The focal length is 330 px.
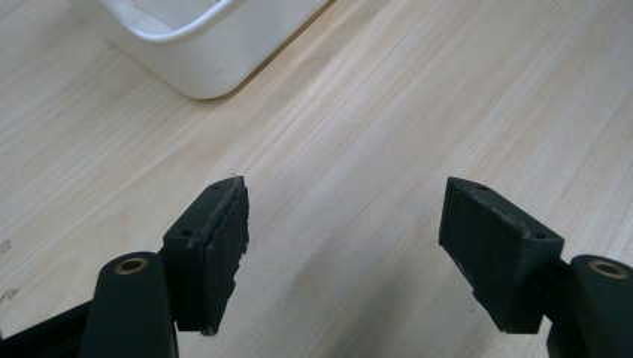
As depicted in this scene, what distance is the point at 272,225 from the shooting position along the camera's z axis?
14.3cm

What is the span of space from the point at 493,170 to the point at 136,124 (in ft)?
0.61

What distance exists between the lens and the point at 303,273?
0.13 m

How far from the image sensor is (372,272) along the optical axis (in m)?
0.13

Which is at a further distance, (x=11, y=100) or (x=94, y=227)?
(x=11, y=100)

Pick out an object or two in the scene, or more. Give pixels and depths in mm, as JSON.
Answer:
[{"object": "rack", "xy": [202, 51], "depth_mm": 144}]

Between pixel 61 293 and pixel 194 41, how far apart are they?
0.13 meters

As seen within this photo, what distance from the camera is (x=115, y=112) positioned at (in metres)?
0.19

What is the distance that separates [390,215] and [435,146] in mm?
39

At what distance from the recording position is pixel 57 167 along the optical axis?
0.18m

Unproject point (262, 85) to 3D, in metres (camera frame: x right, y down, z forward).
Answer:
(-0.030, -0.052, 0.180)

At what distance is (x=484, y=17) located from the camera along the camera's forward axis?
0.578 ft

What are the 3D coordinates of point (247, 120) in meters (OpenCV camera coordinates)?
(-0.037, -0.031, 0.171)

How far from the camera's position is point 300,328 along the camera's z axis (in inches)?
4.87

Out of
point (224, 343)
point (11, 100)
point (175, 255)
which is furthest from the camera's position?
point (11, 100)

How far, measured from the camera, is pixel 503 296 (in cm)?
7.4

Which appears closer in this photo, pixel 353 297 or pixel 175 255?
pixel 175 255

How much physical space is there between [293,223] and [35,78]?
209 mm
